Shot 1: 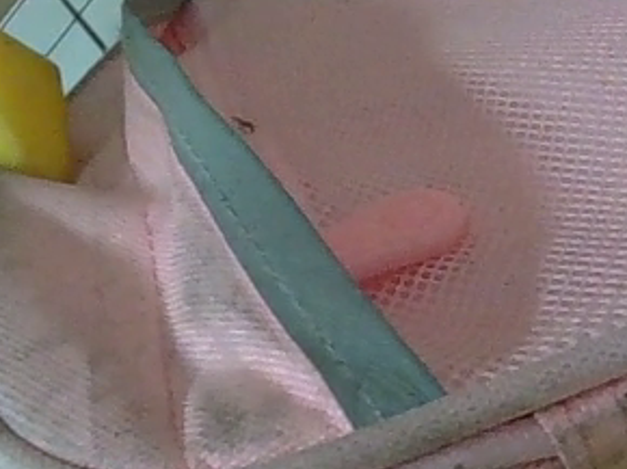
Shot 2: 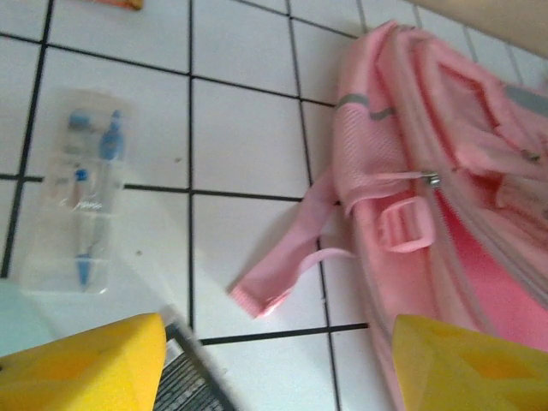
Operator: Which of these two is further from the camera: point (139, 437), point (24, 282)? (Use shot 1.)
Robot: Point (24, 282), it's more distant.
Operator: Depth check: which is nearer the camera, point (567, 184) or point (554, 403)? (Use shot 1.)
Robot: Should be point (554, 403).
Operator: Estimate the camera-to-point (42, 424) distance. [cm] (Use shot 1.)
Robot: About 10.6 cm from the camera.
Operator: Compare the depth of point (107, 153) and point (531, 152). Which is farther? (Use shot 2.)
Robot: I'd go with point (531, 152).
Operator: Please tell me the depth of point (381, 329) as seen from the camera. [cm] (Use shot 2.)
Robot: I'd say 23.3 cm.
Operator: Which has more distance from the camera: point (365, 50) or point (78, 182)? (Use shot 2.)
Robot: I'd go with point (365, 50).
